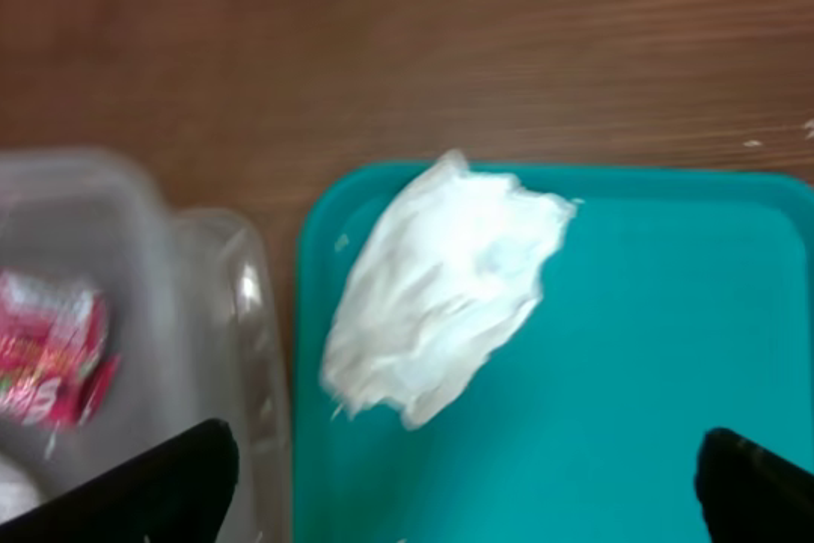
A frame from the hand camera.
### Sideways adjustment for the red snack wrapper, in centimetres? Roughly is fine. Number only. Positive means right.
-19

### Along the approach vector, what's the offset from the TCP to the red snack wrapper, in centimetres? Roughly is fine. Number only.
11

